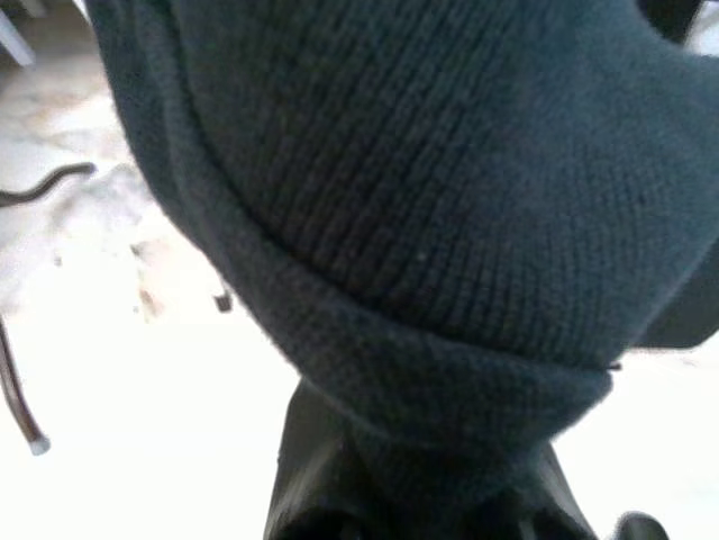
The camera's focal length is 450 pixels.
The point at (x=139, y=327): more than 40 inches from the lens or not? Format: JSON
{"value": false}
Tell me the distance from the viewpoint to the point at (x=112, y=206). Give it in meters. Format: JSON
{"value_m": 0.870}
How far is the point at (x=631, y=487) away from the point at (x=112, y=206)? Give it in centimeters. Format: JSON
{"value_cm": 98.3}
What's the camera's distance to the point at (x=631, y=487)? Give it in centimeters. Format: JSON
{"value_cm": 60.4}
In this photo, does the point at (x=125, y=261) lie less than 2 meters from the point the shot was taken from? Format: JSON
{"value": true}
